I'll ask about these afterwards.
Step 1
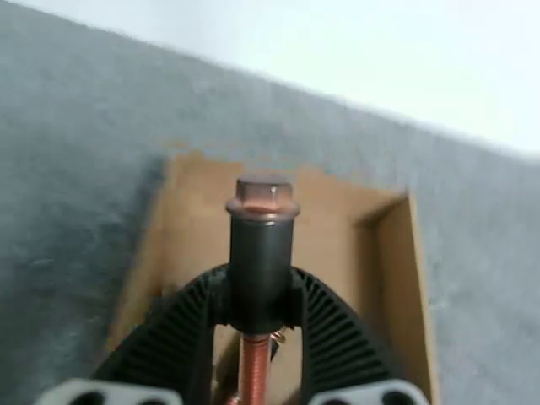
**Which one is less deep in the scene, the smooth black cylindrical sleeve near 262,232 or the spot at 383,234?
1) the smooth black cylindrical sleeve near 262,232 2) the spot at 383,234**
1)

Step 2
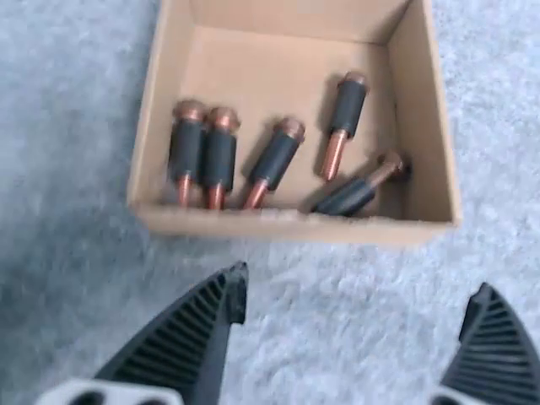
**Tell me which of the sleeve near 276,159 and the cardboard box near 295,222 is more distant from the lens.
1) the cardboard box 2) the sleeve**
2)

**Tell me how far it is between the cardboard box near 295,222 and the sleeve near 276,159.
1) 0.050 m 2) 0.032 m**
1)

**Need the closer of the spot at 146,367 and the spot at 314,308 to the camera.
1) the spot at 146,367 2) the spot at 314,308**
1)

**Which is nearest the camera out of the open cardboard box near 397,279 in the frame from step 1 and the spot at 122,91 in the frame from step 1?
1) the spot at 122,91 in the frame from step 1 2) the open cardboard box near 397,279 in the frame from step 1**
2)

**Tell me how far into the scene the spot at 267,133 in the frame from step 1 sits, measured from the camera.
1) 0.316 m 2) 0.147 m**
1)

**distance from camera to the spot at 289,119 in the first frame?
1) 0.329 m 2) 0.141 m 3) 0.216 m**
1)

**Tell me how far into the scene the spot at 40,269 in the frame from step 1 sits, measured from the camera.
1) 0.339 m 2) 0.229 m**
2)

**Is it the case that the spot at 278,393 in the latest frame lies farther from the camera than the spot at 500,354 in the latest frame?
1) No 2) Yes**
2)

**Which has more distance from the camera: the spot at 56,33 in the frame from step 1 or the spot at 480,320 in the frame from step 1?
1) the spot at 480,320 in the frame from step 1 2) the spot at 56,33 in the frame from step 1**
2)

